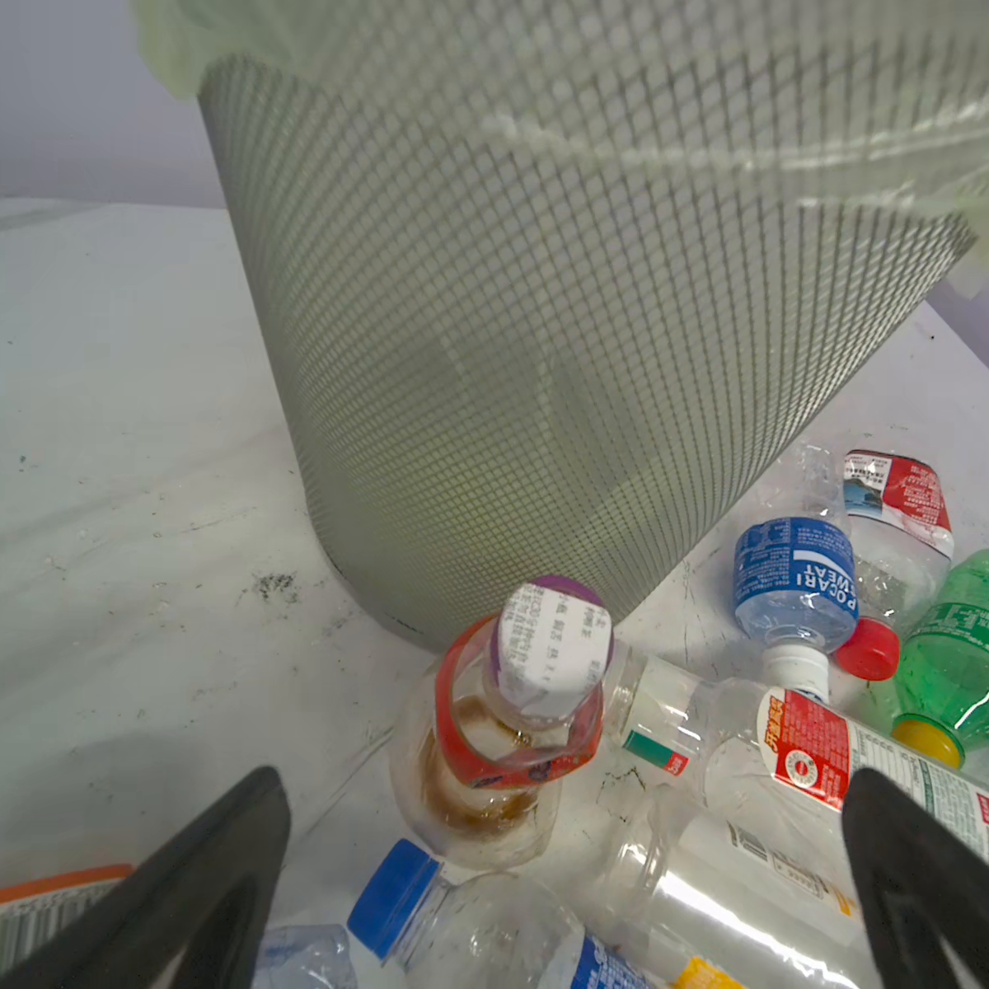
end effector tip to the red label at column 533, row 771 distance (m): 0.08
